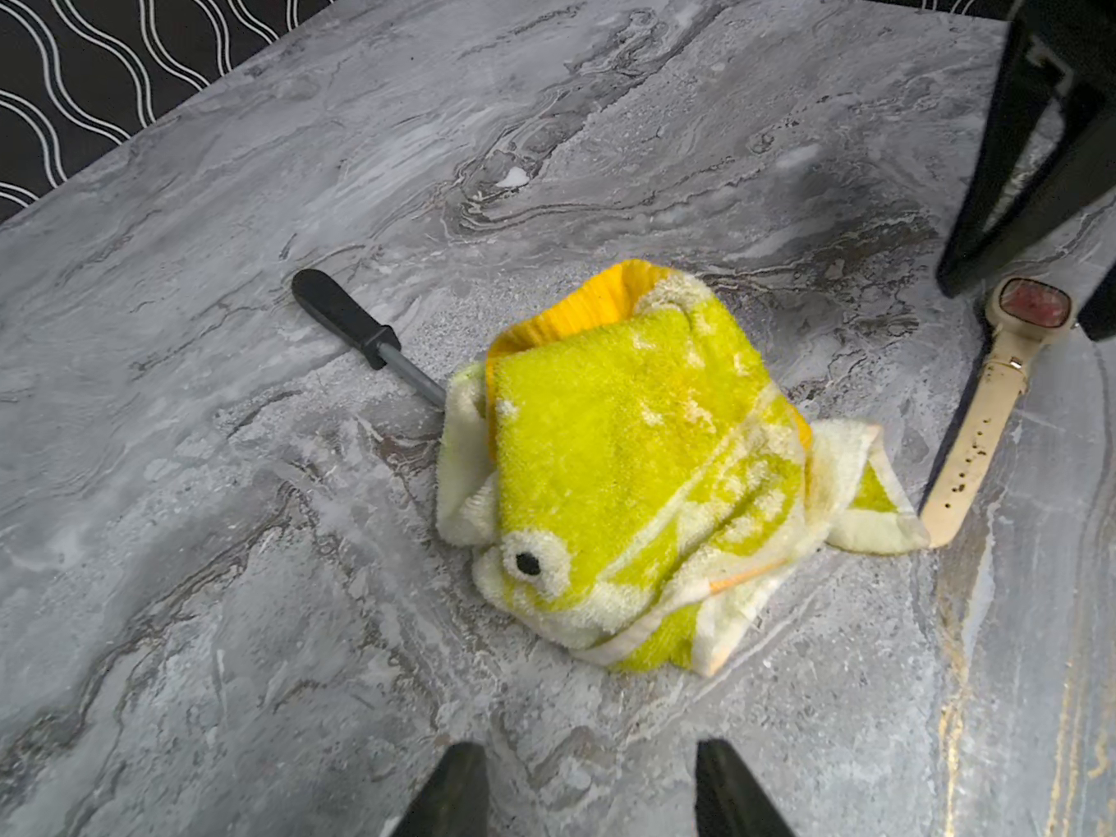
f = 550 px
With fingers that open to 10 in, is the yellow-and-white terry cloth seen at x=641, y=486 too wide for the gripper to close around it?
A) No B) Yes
A) No
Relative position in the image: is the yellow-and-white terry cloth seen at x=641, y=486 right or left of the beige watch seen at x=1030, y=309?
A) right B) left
B) left
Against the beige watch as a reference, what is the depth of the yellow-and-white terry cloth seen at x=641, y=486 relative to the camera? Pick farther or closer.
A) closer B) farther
A) closer
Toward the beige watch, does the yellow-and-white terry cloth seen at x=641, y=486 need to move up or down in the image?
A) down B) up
B) up
